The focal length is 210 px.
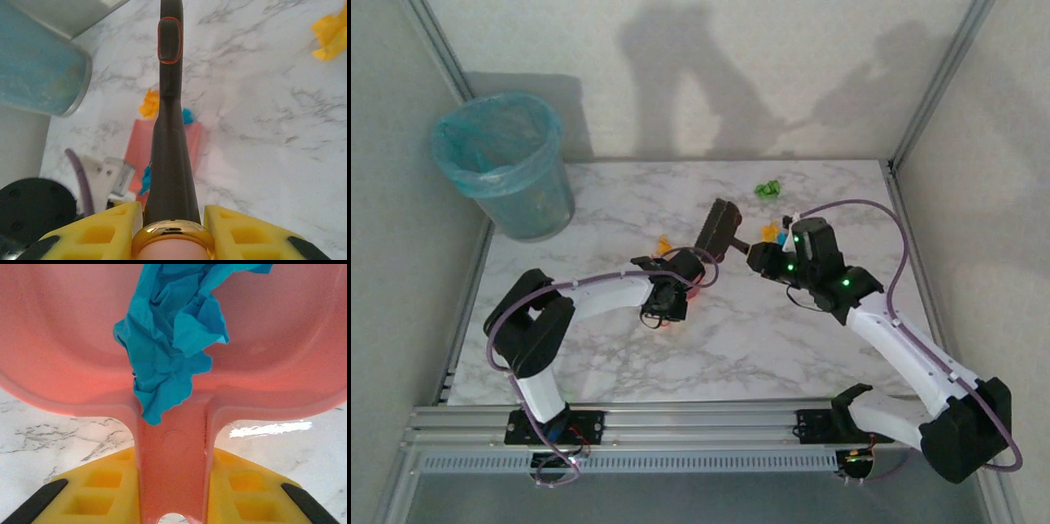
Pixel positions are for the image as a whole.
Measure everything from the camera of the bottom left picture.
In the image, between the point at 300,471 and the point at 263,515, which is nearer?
the point at 263,515

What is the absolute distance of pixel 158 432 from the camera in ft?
0.24

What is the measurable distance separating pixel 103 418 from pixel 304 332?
0.324ft

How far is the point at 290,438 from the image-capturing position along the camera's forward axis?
0.10m

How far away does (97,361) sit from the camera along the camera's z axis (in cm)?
9.4

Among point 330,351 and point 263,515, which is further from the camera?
point 330,351

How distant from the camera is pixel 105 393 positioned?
80mm

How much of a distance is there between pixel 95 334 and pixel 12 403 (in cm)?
5.6

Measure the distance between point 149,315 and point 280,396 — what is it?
0.05 metres

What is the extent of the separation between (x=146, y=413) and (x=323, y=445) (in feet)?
0.30

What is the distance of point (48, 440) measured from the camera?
10.9cm

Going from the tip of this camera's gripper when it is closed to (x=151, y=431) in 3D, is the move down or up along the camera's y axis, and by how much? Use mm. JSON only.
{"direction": "up", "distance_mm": 16}

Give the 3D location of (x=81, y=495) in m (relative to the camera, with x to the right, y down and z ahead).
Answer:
(-0.025, 0.028, 0.058)

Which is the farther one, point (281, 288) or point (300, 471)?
point (300, 471)

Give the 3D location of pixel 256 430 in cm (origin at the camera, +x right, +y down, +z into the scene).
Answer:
(4.1, 1.9, 10.4)

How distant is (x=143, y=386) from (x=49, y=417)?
0.214 ft

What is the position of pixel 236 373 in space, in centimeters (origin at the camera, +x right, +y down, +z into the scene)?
(2.8, -0.9, 9.4)

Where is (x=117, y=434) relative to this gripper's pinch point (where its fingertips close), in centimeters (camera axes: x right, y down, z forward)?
(-2.9, -0.9, 1.1)

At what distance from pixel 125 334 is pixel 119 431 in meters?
0.06

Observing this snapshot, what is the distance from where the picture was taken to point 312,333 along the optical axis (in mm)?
87

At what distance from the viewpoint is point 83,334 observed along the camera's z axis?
92mm

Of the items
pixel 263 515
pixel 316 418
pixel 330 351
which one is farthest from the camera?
pixel 316 418

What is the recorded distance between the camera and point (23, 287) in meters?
0.09

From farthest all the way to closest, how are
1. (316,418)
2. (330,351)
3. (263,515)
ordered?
(316,418) → (330,351) → (263,515)

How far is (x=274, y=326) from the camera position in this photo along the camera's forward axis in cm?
8.9

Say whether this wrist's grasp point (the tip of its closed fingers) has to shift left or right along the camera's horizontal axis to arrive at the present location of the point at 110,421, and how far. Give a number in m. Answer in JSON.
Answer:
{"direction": "left", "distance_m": 0.032}

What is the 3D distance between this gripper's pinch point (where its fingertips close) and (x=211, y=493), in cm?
3.3
